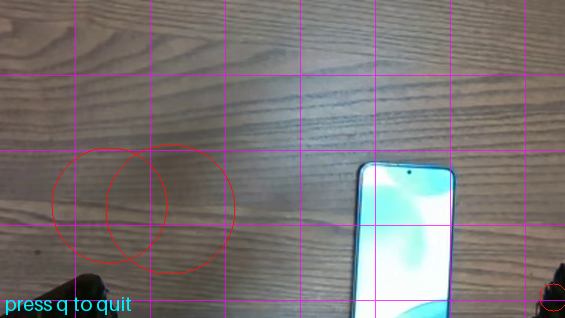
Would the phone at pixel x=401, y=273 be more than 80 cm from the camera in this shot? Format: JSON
{"estimate": false}

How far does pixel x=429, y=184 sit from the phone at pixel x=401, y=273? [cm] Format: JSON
{"estimate_cm": 7.1}

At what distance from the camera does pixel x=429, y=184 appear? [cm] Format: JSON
{"estimate_cm": 33.7}

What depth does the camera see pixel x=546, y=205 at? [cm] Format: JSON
{"estimate_cm": 35.3}

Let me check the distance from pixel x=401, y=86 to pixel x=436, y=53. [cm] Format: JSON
{"estimate_cm": 3.9}

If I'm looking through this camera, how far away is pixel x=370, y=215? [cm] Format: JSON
{"estimate_cm": 33.6}

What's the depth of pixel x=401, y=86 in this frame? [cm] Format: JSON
{"estimate_cm": 34.4}

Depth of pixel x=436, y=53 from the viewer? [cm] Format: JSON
{"estimate_cm": 34.6}

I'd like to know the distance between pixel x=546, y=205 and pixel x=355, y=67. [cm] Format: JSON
{"estimate_cm": 19.3}

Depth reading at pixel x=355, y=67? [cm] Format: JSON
{"estimate_cm": 34.2}

